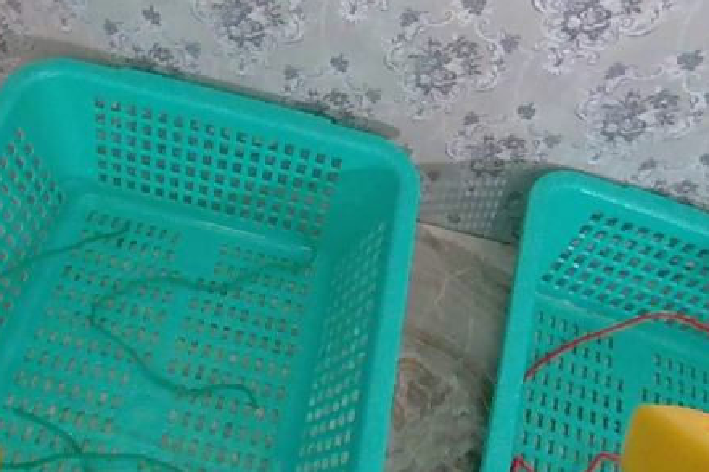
Is the teal basket at <243, 227> less than 200 mm from where the fingers end? Return a boolean. -> False
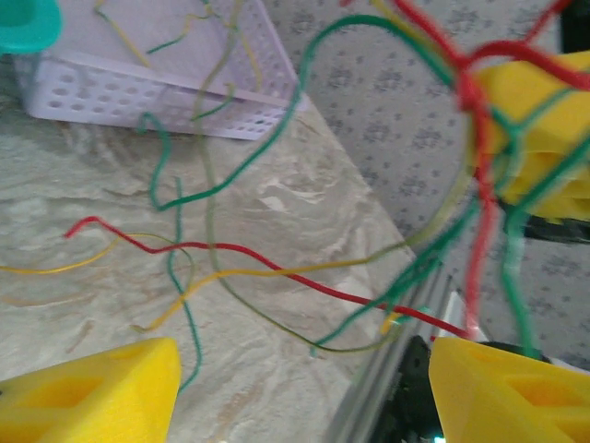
Is the teal basket at <29, 22> less than 100 mm from where the fingers end? Return a boolean. -> False
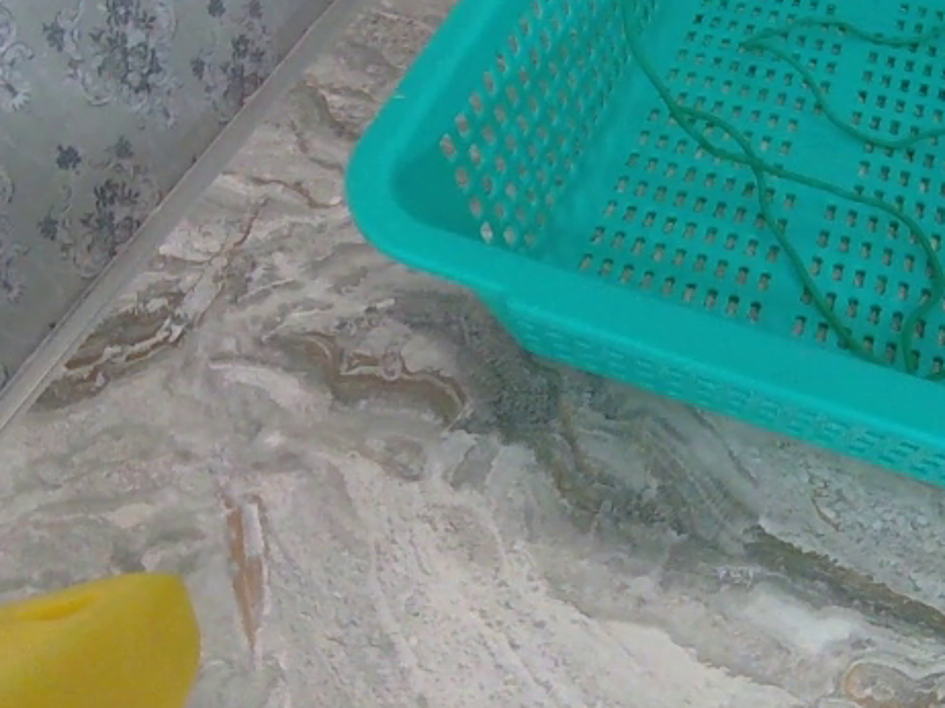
Is the teal basket at <526, 172> less than 300 mm from where the fingers end? Return a boolean. -> True
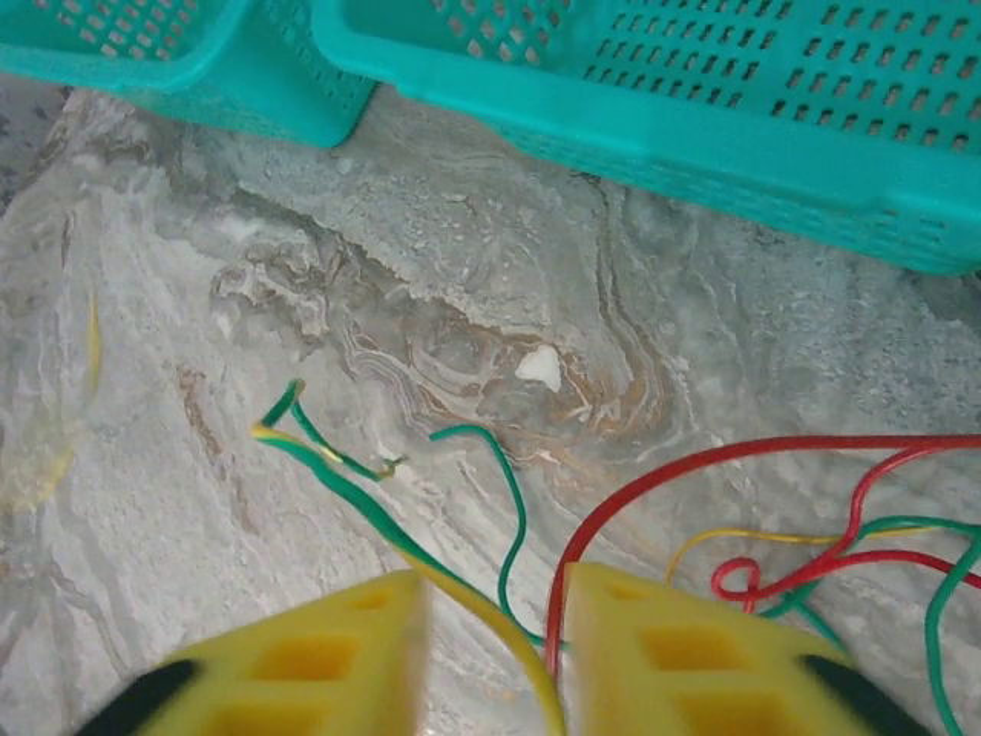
Is the teal basket at <236, 65> less than 500 mm from where the fingers end? Return a boolean. -> True
